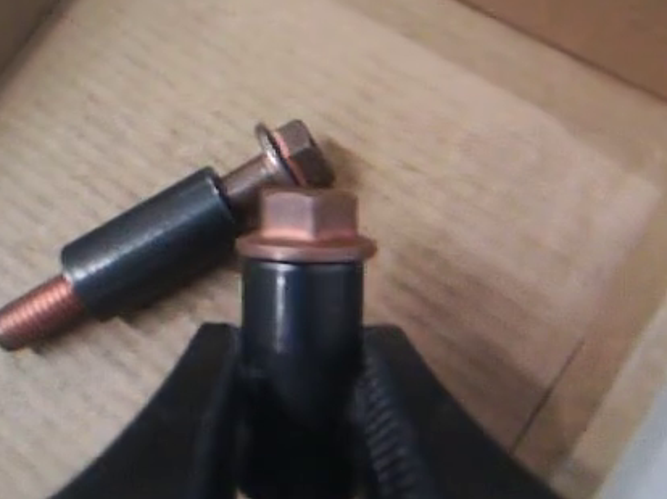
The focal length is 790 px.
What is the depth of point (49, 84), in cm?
18.8
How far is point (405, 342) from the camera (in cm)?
10.9
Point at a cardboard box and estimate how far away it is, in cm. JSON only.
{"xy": [563, 98], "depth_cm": 15.9}
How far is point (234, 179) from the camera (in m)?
0.15
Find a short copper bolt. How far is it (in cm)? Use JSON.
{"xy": [126, 263], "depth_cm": 15.2}
